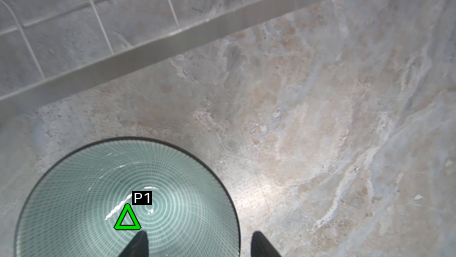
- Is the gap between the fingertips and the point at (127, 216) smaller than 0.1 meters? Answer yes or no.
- Yes.
